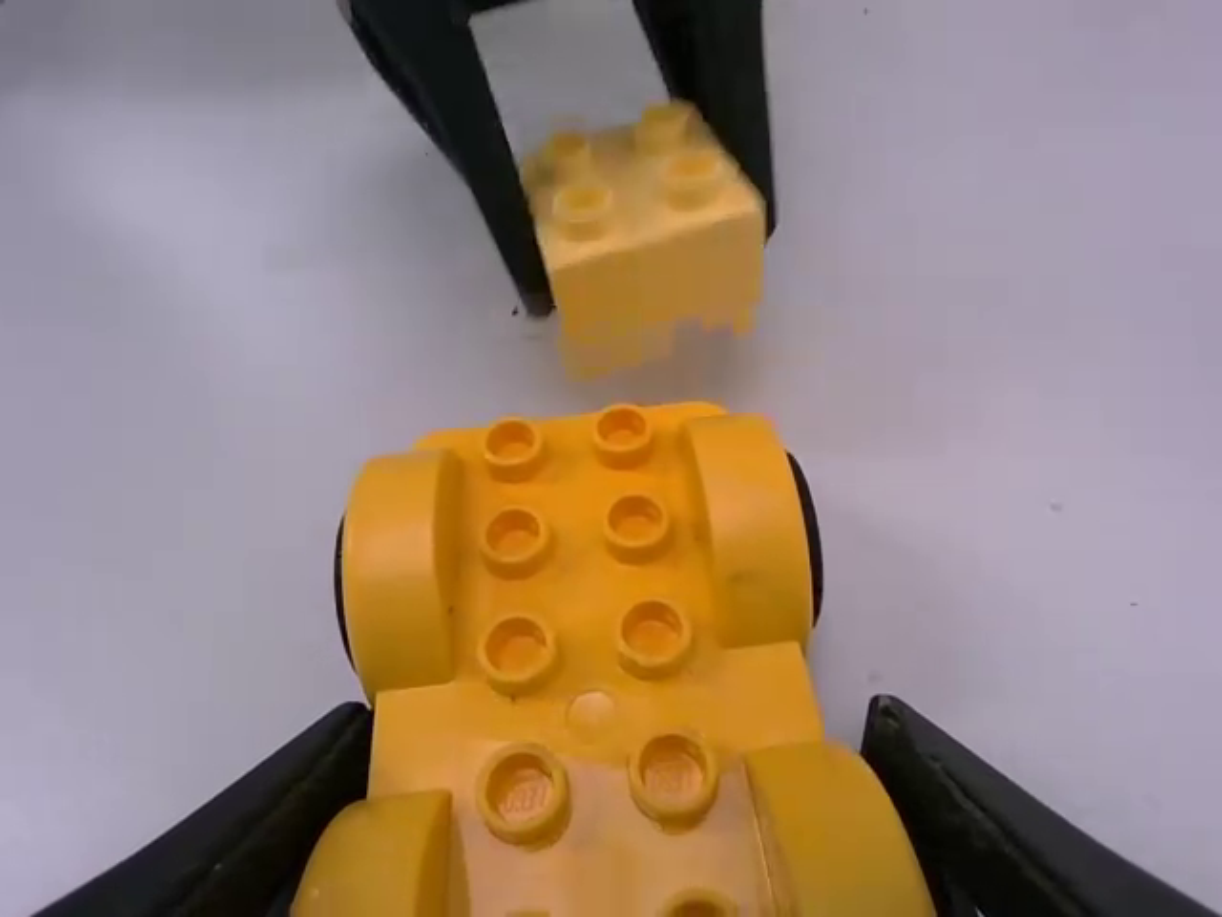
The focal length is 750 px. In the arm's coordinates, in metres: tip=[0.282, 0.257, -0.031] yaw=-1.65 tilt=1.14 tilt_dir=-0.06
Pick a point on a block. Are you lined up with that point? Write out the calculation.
Block: at (646, 211)
Going straight down, the gripper lands at: (618, 742)
Offset right in the image: about 0.007 m
Offset up in the image: about 0.068 m
Image right, in the arm's axes = (cos(yaw), sin(yaw)) = (cos(-1.65), sin(-1.65)) = (-0.079, -0.997)
Image up, in the arm's axes = (-sin(yaw), cos(yaw)) = (0.997, -0.079)
Move = offset right * image right + offset up * image up = 0.007 * (-0.079, -0.997) + 0.068 * (0.997, -0.079) = (0.067, -0.012) m
Target = tip + move = (0.282, 0.257) + (0.067, -0.012) = (0.349, 0.245) m
Distance to move = sqrt(0.067^2 + (-0.012)^2) = 0.068 m
Lined up (within 0.02 m)? 0.068 >= 0.02, so no
